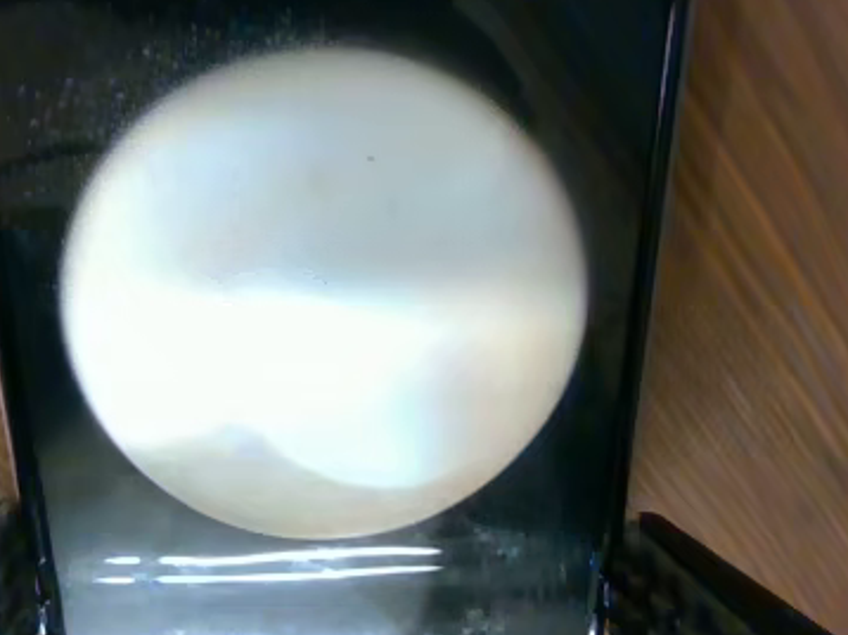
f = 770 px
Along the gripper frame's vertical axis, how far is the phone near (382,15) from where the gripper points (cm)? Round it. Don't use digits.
Up by six centimetres
